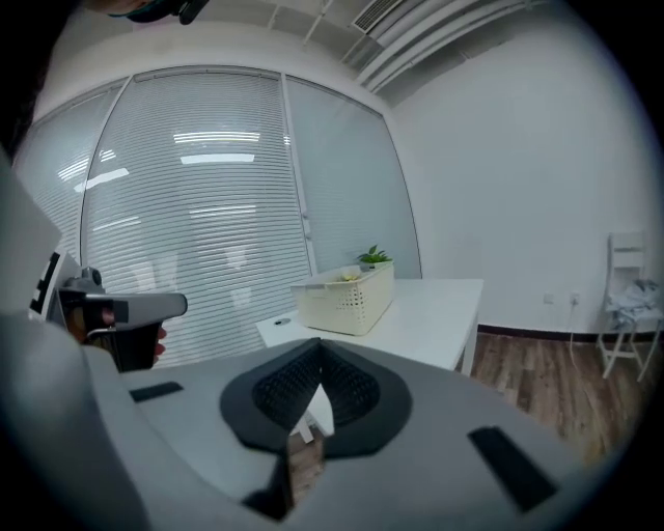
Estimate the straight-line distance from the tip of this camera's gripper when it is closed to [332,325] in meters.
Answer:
0.332

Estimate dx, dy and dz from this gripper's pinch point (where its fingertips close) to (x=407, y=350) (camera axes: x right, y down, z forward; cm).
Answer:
(17.3, 12.3, 17.3)

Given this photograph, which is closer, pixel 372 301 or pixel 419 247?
pixel 372 301

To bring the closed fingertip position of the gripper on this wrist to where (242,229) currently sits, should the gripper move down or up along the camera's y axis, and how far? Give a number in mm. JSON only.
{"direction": "up", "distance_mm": 209}

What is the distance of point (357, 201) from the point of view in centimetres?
97.8

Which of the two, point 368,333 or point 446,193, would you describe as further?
point 446,193

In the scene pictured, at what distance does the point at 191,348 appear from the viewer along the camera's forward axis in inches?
19.25

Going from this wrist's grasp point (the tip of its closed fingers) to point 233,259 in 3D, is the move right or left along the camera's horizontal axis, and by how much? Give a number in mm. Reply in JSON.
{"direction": "left", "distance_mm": 389}

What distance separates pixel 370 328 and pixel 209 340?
2.125 ft

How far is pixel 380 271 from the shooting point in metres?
0.456

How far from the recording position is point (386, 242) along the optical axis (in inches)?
43.46

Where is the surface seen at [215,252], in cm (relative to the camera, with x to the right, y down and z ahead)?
(-46.4, -5.2, 57.2)

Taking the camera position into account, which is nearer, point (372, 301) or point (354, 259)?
point (372, 301)

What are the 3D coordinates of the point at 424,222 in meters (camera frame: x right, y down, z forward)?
(0.915, -0.397, 1.297)

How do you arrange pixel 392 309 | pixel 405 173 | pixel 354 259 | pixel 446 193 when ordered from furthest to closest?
1. pixel 405 173
2. pixel 446 193
3. pixel 354 259
4. pixel 392 309

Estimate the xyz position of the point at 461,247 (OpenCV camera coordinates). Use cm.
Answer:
(118.3, -15.5, 112.8)

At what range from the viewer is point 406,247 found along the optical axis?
1.239 meters

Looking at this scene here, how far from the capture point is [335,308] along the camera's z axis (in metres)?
0.396

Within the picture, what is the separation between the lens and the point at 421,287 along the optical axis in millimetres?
648

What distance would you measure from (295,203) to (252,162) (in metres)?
0.305

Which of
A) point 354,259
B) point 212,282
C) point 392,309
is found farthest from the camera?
point 354,259

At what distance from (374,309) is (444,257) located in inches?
49.47

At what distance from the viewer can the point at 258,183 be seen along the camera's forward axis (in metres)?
0.674

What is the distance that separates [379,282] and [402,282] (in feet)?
1.432

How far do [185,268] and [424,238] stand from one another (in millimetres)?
1717

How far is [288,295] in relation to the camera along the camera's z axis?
73.0 cm

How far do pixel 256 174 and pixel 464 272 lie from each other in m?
1.713
